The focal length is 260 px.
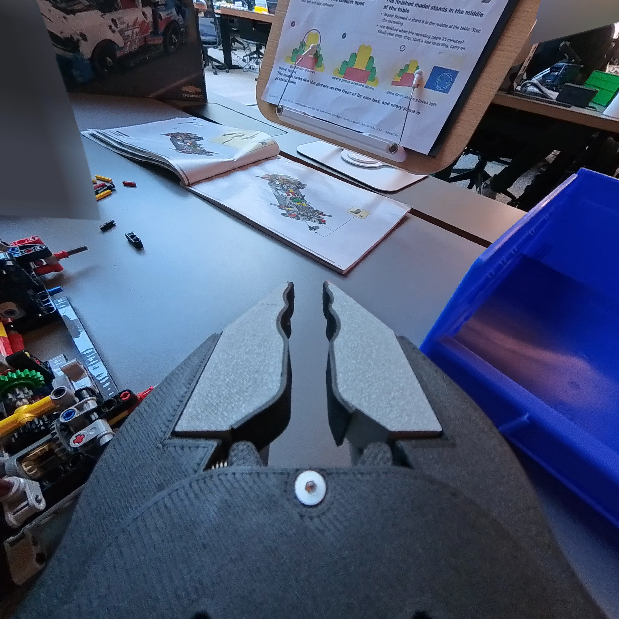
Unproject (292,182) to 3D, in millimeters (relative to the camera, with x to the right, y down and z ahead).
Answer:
(-26, -194, 398)

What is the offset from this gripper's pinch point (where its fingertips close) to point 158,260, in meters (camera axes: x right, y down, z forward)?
(-0.151, -0.035, 0.106)

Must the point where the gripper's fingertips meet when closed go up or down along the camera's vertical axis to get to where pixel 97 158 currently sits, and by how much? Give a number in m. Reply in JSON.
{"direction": "up", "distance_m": 0.212}

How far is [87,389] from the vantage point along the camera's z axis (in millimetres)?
148

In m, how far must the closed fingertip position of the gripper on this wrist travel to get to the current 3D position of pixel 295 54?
0.436

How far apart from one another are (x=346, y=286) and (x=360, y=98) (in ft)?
0.936

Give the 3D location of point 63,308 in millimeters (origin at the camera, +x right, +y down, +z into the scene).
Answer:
(-188, -1, 199)

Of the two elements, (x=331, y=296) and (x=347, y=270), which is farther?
(x=347, y=270)

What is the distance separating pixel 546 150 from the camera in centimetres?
142.3

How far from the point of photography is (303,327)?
22.5 centimetres

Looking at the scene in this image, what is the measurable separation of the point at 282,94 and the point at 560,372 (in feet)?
1.632

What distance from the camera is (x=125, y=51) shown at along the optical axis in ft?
1.843

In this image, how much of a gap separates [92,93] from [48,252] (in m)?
0.648

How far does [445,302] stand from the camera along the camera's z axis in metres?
0.265

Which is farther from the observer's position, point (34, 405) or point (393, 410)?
point (34, 405)

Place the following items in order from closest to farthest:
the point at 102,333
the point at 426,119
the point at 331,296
the point at 331,296 < the point at 102,333 < the point at 426,119

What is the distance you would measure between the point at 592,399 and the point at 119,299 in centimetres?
39.6

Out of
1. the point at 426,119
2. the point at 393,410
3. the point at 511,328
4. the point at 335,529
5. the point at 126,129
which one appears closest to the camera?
the point at 335,529

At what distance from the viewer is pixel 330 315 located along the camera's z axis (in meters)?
0.109

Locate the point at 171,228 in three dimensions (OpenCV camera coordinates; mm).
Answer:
(-157, -92, 296)

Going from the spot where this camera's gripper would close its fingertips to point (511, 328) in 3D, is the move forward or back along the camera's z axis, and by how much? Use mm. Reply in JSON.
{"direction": "forward", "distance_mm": 95}

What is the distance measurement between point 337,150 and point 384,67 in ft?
0.602

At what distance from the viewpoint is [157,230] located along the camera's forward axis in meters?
0.291

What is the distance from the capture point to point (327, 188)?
399 millimetres

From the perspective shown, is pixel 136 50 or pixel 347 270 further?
pixel 136 50

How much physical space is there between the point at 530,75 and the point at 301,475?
2247 millimetres

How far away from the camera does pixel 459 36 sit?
1.000ft
